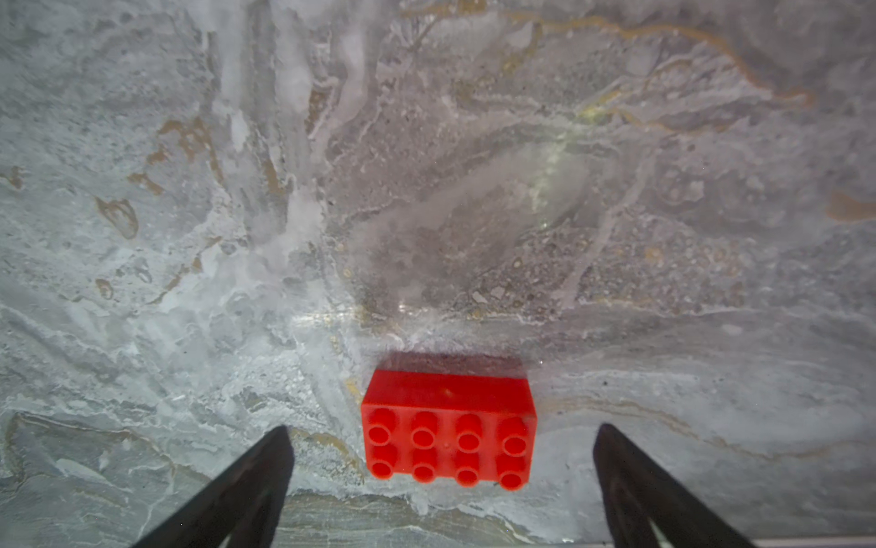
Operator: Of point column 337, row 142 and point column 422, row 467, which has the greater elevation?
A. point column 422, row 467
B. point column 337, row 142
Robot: A.
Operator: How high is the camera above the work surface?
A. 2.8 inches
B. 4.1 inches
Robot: B.
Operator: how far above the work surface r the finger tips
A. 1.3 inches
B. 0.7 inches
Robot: A.
